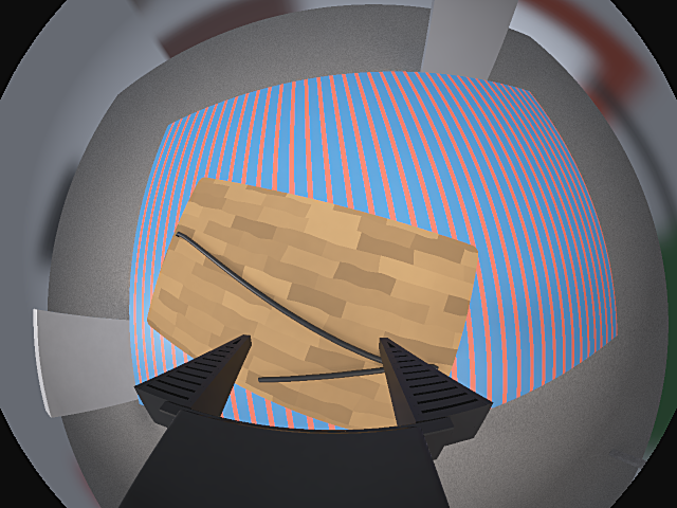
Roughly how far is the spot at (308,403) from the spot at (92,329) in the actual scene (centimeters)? Roughly 145.7 cm.
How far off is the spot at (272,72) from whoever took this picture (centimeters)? Roughly 169.0 cm.
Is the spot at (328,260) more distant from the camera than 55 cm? Nope.
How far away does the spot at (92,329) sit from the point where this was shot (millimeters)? Roughly 712 mm.
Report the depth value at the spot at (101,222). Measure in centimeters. Roughly 148.3 cm.
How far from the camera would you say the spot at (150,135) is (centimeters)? Roughly 169.0 cm.
